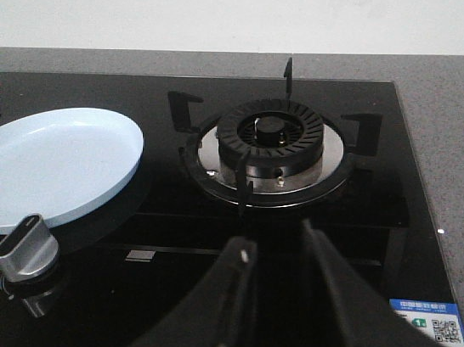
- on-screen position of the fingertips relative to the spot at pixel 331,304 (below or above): above
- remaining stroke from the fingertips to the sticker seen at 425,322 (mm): 129
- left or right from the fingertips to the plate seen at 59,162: left
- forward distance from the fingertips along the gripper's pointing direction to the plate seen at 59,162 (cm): 30
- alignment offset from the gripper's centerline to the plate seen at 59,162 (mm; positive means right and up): -220, -92
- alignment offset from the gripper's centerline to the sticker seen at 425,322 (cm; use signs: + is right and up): 10, -14
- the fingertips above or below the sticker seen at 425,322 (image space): above
